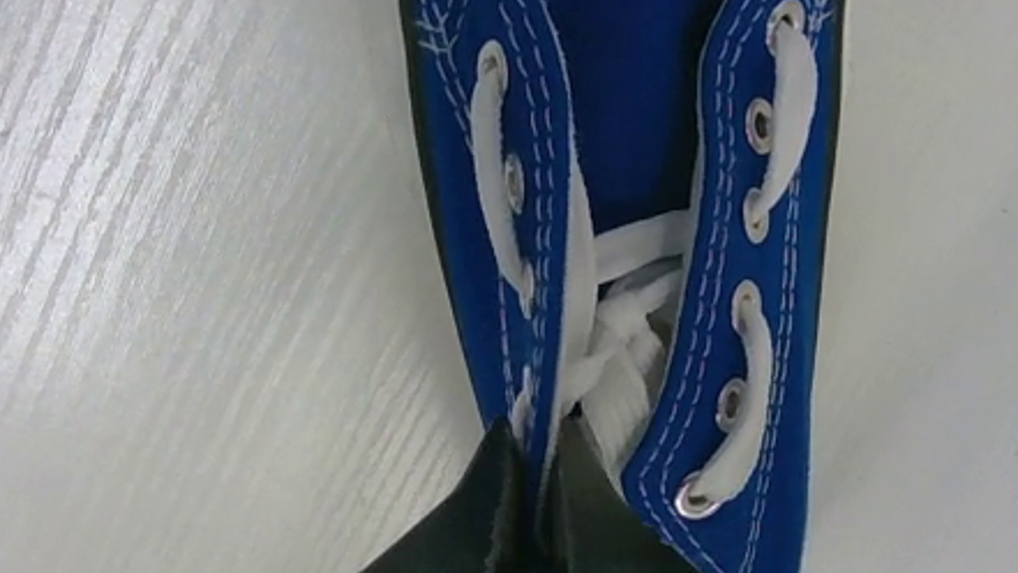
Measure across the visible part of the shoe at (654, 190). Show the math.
Physical size ≈ 7.6 cm
Edges: (428, 190), (827, 190)
Apparent size = 827 - 428 = 399 px
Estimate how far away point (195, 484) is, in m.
0.192
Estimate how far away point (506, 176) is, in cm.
14.7
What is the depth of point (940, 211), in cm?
21.6
